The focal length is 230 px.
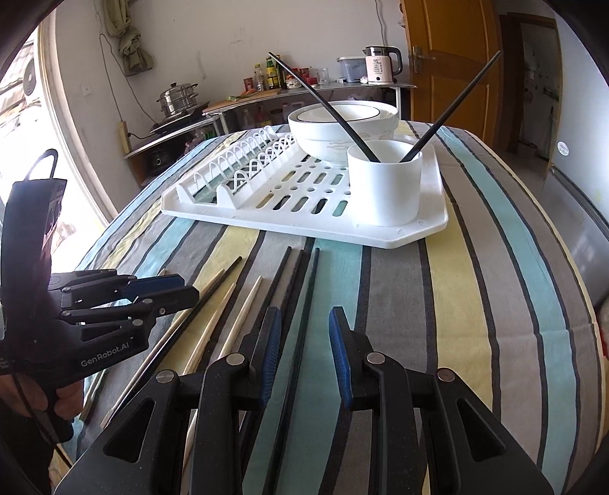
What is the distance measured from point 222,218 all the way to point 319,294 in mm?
138

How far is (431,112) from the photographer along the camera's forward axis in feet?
3.665

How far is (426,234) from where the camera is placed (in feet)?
0.587

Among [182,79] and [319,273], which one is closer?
[319,273]

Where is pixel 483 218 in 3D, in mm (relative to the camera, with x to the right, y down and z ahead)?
(202, -41, 202)

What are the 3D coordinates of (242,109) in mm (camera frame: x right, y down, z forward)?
(-400, -972, 1301)

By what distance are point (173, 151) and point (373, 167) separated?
62.62 inches

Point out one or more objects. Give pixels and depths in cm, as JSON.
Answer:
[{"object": "black chopstick", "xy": [309, 282], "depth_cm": 18.4}, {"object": "cup", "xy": [385, 190], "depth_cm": 17.5}, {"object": "kettle", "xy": [379, 65], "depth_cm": 88.3}]

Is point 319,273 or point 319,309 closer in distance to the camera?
point 319,309

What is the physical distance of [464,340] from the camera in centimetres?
12.6

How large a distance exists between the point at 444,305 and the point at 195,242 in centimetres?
25.2

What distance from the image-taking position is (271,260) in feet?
0.683

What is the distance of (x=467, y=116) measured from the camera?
1093mm

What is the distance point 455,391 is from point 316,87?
145.4 cm

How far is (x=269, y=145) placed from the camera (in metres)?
0.417

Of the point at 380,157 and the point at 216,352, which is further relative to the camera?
the point at 380,157

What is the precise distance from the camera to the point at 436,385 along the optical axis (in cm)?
6.1

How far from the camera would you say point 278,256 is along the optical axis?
0.210 metres
